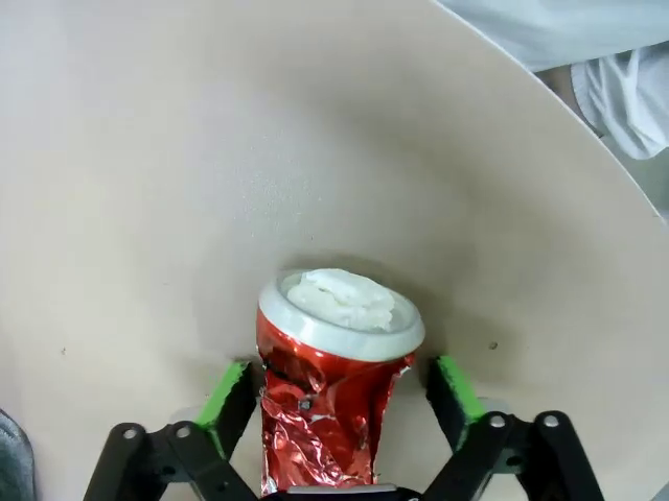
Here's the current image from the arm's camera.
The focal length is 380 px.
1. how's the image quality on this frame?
Bright but a bit soft
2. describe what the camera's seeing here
A gripper with green-lined fingers is around a crumpled shiny red item with a white rim and white stuff on top, on a pale surface with some fabric at the edges.
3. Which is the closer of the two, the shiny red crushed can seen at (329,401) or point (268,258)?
The shiny red crushed can seen at (329,401).
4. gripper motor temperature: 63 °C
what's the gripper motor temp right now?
The gripper motor is at 63 °C.
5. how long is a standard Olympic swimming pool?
An Olympic swimming pool is 50 metres long.
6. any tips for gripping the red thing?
Squeeze gently and keep it upright, since its sides are already crumpled.
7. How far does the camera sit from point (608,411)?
The camera is 15.9 cm from point (608,411).
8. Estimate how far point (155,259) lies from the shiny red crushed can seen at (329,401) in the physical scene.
Approximately 8.5 cm.
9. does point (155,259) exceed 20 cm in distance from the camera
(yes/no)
No.
